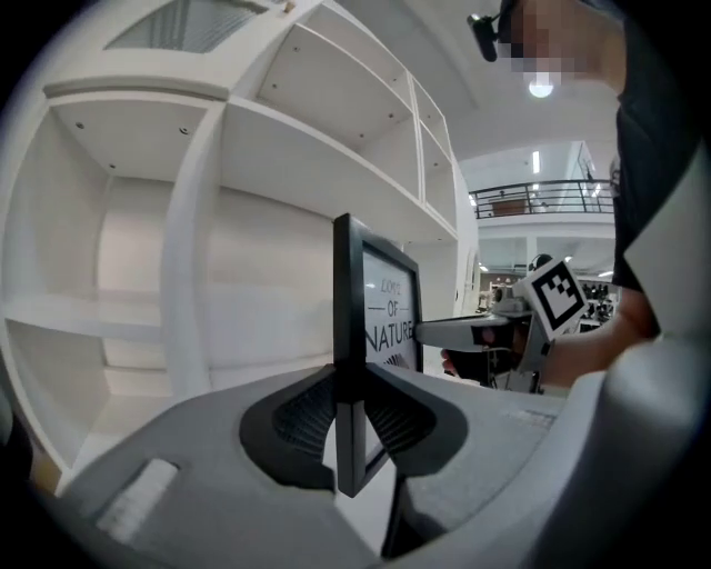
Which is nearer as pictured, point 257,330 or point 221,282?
point 221,282

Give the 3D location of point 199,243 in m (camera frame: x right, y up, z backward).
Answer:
(-0.239, 0.061, -0.206)

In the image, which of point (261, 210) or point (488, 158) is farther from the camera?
point (488, 158)

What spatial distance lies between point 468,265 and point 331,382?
198.1cm

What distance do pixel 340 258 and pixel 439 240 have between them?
601 mm

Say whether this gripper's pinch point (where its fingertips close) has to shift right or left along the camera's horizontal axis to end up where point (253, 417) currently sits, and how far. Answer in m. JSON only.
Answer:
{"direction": "left", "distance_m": 0.046}

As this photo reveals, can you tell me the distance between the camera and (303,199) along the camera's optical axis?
376 mm

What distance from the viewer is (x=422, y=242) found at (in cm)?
64.6

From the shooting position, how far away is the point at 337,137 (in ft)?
1.542

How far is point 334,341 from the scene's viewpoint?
10.5cm

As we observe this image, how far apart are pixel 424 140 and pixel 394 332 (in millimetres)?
645

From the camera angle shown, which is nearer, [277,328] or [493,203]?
[277,328]

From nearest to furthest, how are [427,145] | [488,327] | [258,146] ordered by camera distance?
[488,327] < [258,146] < [427,145]

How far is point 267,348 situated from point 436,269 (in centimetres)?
62.6

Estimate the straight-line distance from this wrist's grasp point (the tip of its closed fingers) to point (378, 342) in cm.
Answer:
2.1

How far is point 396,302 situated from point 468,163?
526.2 centimetres

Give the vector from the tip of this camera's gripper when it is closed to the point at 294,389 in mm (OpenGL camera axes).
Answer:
(-37, -1, 36)

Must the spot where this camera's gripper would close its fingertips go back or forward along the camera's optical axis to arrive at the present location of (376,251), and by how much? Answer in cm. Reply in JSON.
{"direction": "forward", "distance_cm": 2.2}

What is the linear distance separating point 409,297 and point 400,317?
0.100 feet

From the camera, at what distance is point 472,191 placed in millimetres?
3486

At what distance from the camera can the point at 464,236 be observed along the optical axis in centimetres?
146.1

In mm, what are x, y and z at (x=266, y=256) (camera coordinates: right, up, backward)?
(-213, 65, -386)

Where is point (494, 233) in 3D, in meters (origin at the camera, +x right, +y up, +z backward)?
(3.193, 1.090, -3.018)

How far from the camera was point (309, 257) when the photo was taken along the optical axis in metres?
0.462

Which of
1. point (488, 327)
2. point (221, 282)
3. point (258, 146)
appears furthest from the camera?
point (221, 282)

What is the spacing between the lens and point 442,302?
22.92 inches

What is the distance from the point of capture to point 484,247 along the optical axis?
341.0 centimetres
